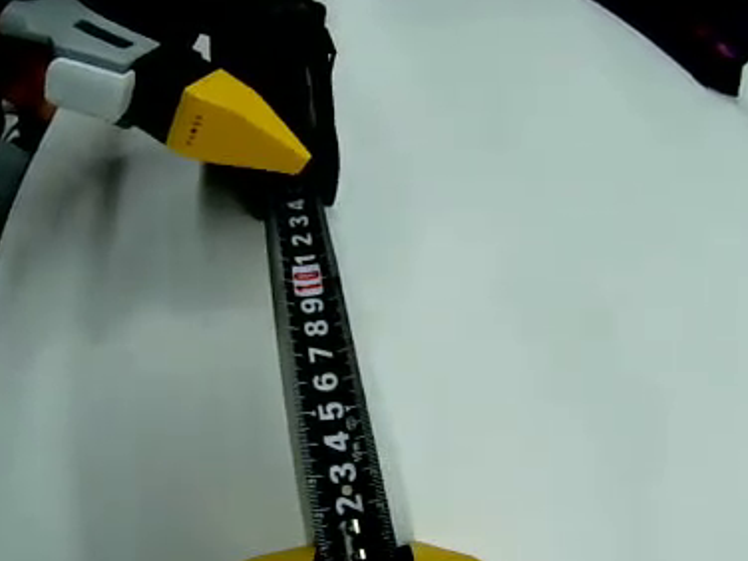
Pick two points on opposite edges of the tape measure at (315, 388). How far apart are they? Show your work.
True span: about 2.3 cm
Edges: (286, 395), (358, 379)
Span in the image = sqrt((358 - 286)^2 + (395 - 379)^2) = 74 px
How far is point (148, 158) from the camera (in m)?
0.209
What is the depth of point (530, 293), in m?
0.160
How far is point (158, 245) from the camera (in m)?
0.180
